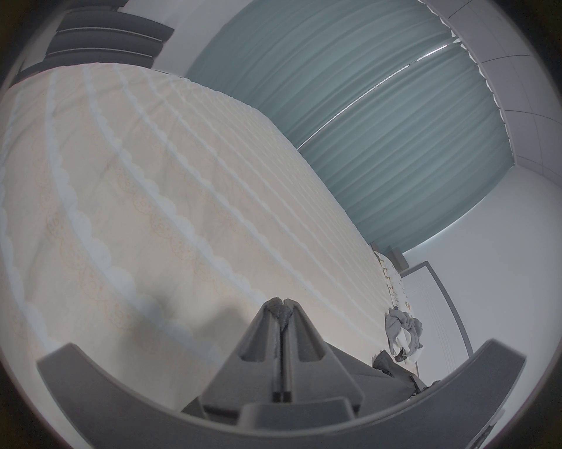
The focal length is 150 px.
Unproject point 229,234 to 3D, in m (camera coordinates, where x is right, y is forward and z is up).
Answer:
(-0.065, 0.188, -0.012)

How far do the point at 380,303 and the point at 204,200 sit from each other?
31.10 inches

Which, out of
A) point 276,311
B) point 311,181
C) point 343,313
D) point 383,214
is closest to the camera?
point 276,311

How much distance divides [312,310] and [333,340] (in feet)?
0.250

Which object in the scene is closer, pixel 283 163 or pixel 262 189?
pixel 262 189

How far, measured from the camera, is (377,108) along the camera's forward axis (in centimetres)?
93.1

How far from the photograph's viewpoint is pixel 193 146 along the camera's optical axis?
218 mm

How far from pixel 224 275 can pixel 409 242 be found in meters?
1.905

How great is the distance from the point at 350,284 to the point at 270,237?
31.4 centimetres

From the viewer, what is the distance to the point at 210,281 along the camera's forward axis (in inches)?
5.37

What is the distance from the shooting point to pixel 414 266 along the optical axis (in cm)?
121.2

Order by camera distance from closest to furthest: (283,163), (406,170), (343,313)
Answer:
(343,313)
(283,163)
(406,170)

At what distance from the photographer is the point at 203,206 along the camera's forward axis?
178 millimetres

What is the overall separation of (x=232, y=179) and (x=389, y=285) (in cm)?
129.2

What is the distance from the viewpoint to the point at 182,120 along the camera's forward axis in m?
0.228

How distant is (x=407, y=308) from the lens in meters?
0.742

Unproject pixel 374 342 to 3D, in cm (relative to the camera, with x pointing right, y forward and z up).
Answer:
(28.2, 33.6, -35.2)

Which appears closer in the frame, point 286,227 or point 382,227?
point 286,227

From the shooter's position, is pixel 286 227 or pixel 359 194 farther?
pixel 359 194

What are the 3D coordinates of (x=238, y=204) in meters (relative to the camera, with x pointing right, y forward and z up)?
(-0.067, 0.231, 0.031)

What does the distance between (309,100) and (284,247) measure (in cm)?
139.9

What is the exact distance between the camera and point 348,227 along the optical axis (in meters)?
0.861

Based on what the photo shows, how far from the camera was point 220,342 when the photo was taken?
0.110 meters
